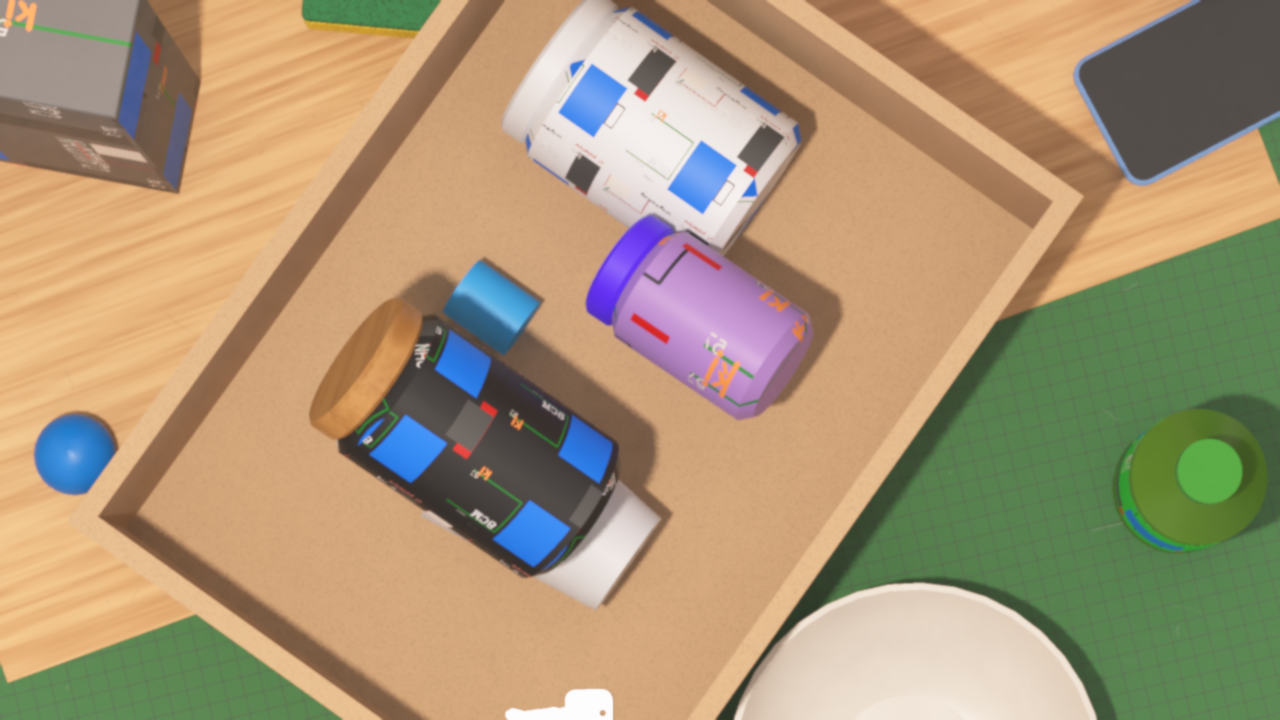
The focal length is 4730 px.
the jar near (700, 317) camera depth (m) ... 2.2
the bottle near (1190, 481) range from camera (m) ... 2.2
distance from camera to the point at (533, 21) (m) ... 2.3
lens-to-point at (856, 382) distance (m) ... 2.3
